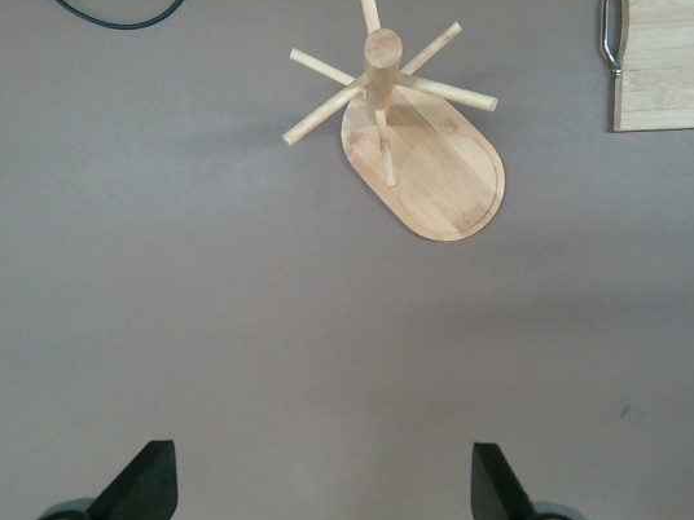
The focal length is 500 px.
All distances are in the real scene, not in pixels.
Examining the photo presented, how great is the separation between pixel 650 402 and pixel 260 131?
23.96 inches

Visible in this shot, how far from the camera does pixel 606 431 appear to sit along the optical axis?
647mm

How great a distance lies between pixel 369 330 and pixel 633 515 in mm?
448

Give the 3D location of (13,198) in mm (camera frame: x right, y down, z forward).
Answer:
(-419, -77, 637)

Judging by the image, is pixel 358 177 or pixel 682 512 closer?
pixel 358 177

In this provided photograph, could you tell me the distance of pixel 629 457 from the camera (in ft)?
2.134

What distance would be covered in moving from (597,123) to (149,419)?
684 millimetres

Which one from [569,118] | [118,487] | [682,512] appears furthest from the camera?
[682,512]

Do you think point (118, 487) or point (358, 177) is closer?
point (118, 487)

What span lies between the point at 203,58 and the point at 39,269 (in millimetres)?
341

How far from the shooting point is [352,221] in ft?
2.047

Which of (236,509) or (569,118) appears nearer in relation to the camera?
(569,118)

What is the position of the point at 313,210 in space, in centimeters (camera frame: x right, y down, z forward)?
(-4.0, -6.1, 62.4)

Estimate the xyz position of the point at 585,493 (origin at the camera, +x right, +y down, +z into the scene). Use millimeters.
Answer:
(325, 318, 660)

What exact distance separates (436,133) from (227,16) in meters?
0.282

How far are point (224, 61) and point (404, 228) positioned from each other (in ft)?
0.960

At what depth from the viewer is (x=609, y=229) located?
613 mm

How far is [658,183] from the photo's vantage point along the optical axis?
60.3 centimetres

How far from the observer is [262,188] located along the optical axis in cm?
62.3

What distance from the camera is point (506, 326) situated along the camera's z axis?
63.4 centimetres

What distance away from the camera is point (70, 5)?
1.982 feet

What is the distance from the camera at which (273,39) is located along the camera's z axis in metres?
0.600

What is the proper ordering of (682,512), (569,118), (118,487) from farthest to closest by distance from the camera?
(682,512) > (569,118) > (118,487)
